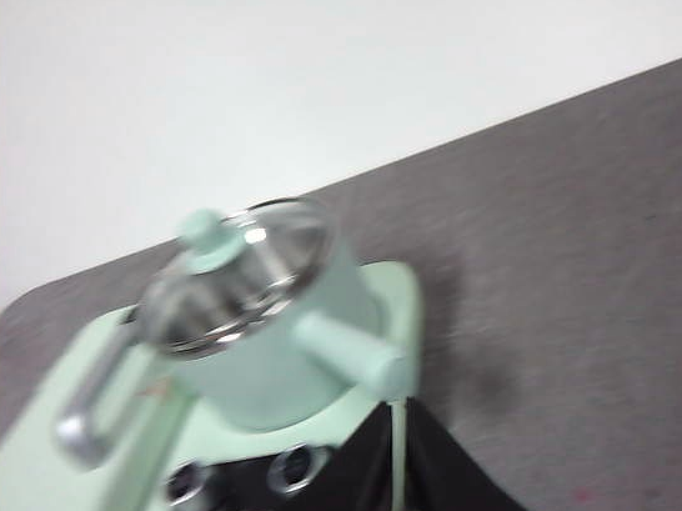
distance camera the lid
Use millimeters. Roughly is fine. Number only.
394
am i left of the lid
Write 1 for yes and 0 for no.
0
